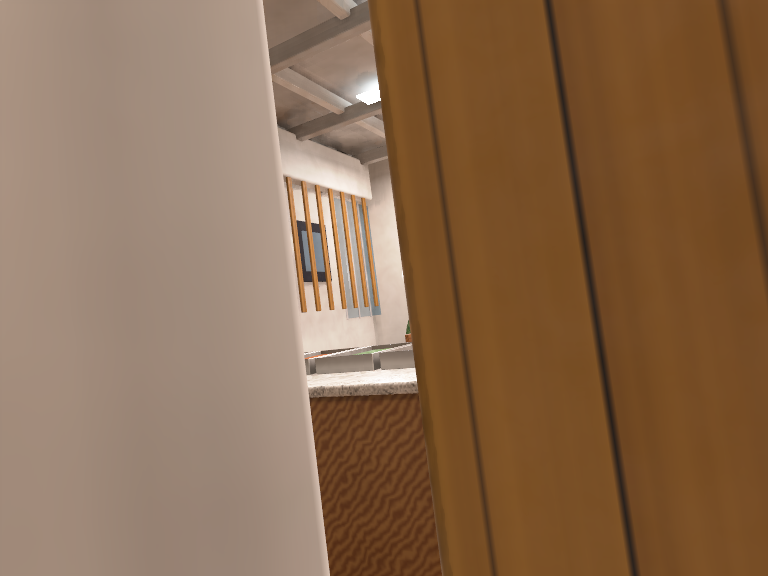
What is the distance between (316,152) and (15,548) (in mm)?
7815

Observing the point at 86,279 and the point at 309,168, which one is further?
the point at 309,168

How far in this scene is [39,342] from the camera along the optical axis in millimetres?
170

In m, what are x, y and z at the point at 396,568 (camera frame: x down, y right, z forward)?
(1.180, 0.053, 2.100)

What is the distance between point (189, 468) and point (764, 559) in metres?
0.22

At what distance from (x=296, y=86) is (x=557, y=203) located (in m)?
6.27

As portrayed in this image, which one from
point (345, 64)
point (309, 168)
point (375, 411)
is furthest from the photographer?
point (309, 168)

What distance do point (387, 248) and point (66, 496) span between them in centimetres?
893.2

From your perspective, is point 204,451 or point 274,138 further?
point 274,138

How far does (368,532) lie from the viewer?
7.105 feet

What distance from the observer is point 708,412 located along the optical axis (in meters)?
0.19

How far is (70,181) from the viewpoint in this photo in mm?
187

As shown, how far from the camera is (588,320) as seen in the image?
8.19 inches

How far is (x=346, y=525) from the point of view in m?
2.22

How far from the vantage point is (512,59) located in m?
0.22

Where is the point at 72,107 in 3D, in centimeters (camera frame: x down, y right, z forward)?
(-6.9, -11.9, 19.1)

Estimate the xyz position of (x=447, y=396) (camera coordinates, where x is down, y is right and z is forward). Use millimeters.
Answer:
(52, 30, 239)

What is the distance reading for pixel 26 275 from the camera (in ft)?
0.56

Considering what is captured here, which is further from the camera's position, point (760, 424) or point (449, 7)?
point (449, 7)

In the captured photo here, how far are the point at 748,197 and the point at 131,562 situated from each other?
0.866 feet

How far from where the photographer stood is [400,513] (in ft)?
6.85

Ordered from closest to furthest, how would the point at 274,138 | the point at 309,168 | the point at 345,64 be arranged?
the point at 274,138, the point at 345,64, the point at 309,168

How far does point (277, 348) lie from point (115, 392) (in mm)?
93
